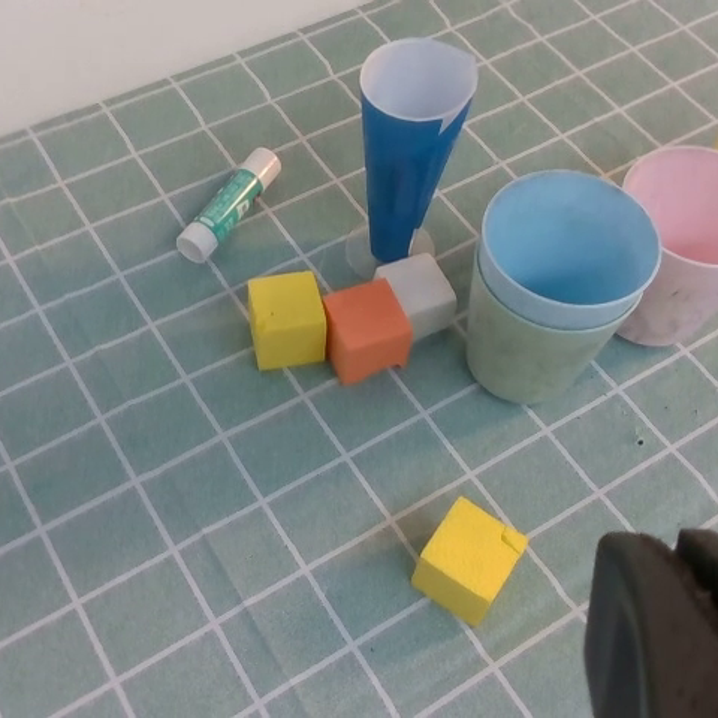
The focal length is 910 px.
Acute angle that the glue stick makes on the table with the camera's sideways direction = 59 degrees
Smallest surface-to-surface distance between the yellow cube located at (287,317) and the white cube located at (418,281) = 35 mm
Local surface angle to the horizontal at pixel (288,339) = 89 degrees
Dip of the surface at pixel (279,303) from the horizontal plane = 1 degree
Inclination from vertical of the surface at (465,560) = 89 degrees
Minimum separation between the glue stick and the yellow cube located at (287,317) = 48 mm
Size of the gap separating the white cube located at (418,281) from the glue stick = 88 mm
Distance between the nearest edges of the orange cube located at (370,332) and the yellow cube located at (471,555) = 87 mm
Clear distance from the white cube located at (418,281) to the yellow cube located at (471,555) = 105 mm
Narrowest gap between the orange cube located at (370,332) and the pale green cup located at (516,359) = 25 mm
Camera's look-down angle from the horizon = 57 degrees
